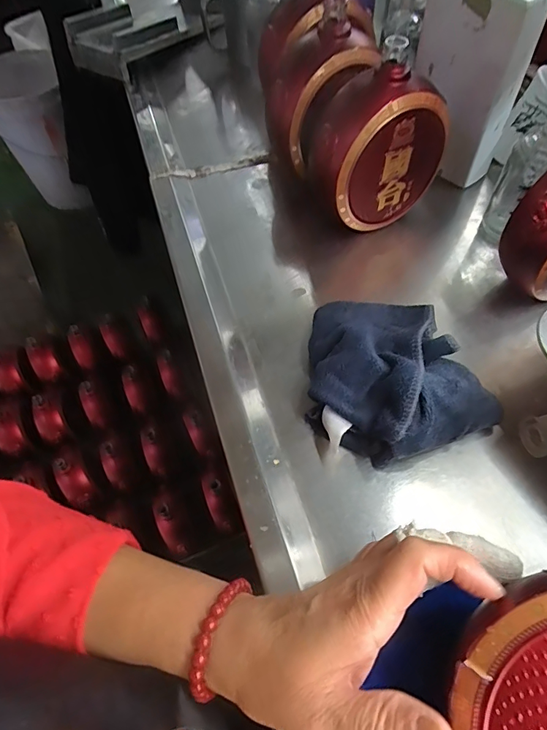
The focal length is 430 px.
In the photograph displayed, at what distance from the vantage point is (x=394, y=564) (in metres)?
0.19

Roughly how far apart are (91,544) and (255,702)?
0.443 feet

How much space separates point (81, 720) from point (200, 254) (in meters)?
0.42

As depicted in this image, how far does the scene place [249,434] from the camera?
345 millimetres

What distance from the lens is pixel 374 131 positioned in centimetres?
38.9

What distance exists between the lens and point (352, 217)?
454 millimetres

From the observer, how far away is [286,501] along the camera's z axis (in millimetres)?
315

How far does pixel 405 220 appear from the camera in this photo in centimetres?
50.4

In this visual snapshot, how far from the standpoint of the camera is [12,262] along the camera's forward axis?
1307 mm

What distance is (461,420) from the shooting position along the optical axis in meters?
0.31

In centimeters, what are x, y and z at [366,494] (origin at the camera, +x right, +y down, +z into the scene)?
(7.3, 10.1, 32.0)

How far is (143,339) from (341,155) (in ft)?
2.51

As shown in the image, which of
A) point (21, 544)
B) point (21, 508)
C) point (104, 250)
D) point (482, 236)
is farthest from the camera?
point (104, 250)

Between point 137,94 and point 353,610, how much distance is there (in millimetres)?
713

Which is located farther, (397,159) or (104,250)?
(104,250)

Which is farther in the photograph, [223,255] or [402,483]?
[223,255]

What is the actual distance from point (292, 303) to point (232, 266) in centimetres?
12.2

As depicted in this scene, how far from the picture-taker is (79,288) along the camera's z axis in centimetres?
126.5

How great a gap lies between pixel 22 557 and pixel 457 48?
1.892 ft

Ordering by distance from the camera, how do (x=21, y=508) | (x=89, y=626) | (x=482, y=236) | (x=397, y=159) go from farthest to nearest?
(x=482, y=236)
(x=397, y=159)
(x=21, y=508)
(x=89, y=626)

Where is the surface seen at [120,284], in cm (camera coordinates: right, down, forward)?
(-41.3, -21.1, 125.0)

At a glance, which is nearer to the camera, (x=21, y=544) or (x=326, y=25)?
(x=21, y=544)

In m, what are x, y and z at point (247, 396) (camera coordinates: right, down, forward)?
(-0.020, 0.029, 0.369)
